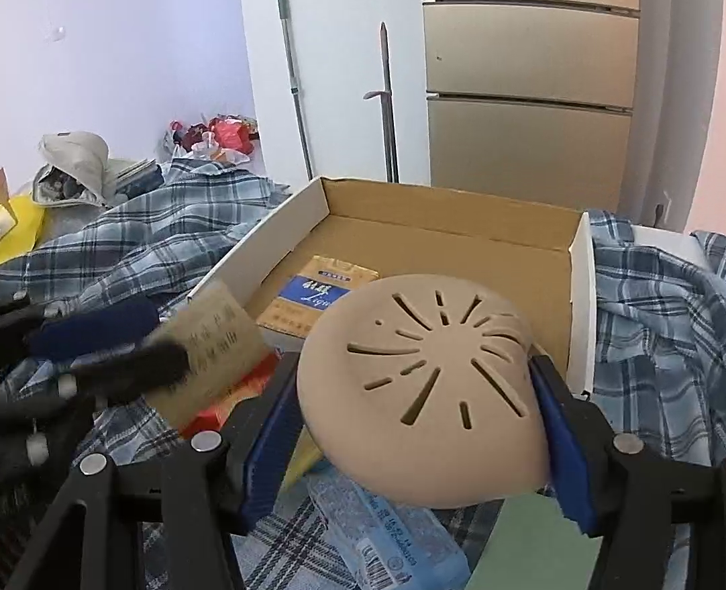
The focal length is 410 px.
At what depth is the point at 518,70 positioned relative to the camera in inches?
31.88

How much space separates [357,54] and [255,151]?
1803 millimetres

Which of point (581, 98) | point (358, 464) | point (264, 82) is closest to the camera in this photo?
point (358, 464)

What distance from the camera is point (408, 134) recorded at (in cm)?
153.6

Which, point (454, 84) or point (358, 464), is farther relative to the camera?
point (454, 84)

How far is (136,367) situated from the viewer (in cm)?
12.7

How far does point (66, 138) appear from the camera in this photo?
1.461 feet

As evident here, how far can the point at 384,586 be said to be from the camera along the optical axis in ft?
0.423

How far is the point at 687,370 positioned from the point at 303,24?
5.592 ft

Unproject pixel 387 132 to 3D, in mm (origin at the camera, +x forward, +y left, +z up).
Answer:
(1225, -70, 508)

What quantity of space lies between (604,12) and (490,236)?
774 mm

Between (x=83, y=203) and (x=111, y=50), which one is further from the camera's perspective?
(x=111, y=50)

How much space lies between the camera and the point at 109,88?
211.2cm

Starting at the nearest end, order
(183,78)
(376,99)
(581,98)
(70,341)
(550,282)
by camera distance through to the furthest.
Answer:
(70,341) → (550,282) → (581,98) → (376,99) → (183,78)

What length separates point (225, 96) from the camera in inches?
118.59

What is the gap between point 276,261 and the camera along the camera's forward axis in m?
0.335

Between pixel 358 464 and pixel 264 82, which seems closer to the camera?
pixel 358 464

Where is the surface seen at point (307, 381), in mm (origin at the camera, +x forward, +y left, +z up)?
(102, 14, -22)

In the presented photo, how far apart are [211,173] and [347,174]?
137.7cm

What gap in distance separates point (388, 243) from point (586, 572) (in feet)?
0.926

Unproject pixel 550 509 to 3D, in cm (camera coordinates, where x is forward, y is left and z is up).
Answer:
(15.3, -8.0, -9.9)

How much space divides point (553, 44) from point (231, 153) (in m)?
2.478

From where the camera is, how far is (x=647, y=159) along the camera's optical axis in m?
1.221
